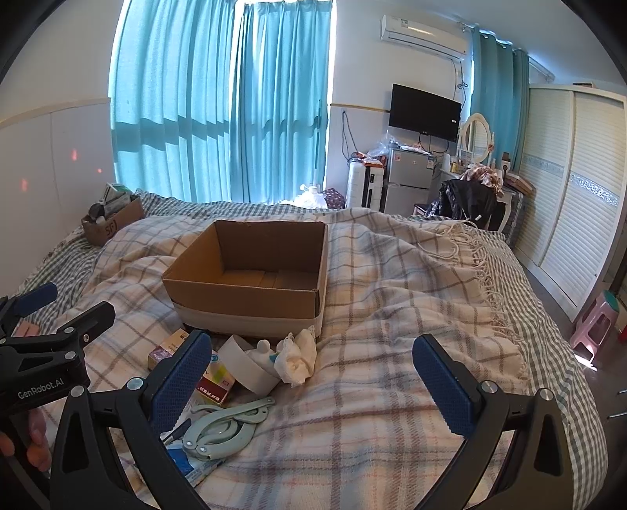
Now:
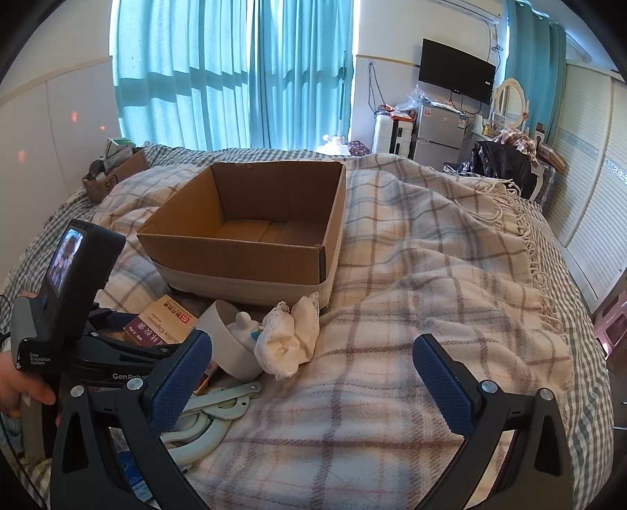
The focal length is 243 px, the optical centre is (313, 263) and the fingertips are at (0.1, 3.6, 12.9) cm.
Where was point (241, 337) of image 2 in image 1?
[262, 359]
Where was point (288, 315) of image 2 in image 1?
[294, 343]
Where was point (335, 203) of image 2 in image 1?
[323, 256]
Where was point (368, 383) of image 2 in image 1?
[357, 381]
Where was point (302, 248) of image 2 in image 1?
[301, 291]
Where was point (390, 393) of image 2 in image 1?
[373, 385]
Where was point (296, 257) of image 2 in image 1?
[296, 298]
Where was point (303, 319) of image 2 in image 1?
[305, 345]
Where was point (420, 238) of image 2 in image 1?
[389, 279]
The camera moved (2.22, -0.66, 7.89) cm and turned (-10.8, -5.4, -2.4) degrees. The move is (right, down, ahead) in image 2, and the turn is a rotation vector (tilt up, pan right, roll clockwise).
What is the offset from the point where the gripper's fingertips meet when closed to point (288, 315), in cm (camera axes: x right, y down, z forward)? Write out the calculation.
Same point in image 1: (294, 343)
Lens distortion: small
Corrected for the turn = (294, 343) rotated by (10.8, 5.4, 2.4) degrees = (315, 294)
Parallax in x = 315 − 288 = 27 px
Pixels from centre = 315 − 313 = 2 px
Depth = (focal length × move right − pixels from centre × move ahead) / parallax = (243 × 2.22 − 2 × 7.89) / 27 = (539.46 − 15.78) / 27 = 523.68 / 27 = 19.4 cm
Right of the camera = (x − centre x) × depth / focal length = (288 − 313) × 19.4 / 243 = -2.0 cm
Down from the camera = (y − centre y) × depth / focal length = (315 − 263) × 19.4 / 243 = 4.2 cm
Offset = (right, down, depth) − fingertips = (-2.0, 4.2, 19.4) − (0.1, 3.6, 12.9) = (-2.1, 0.6, 6.5) cm
Is that point where the fingertips would close? no
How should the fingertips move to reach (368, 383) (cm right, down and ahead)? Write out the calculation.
Same point in image 1: (357, 381)
Lens distortion: significant, but it mostly cancels in the depth
Corrected for the turn = (357, 381) rotated by (10.8, 5.4, 2.4) degrees = (373, 332)
Parallax in y = 332 − 383 = -51 px
Pixels from centre = 332 − 263 = 69 px
Depth = (focal length × move down − pixels from centre × move ahead) / parallax = (243 × (-0.66) − 69 × 7.89) / (-51) = (-160.38 − 544.41) / (-51) = -704.79 / (-51) = 13.8 cm
Right of the camera ≈ 3.5 cm
Down from the camera ≈ 7.7 cm
Offset = (right, down, depth) − fingertips = (3.5, 7.7, 13.8) − (0.1, 3.6, 12.9) = (3.4, 4.1, 0.9) cm
Is that point where the fingertips would close? no
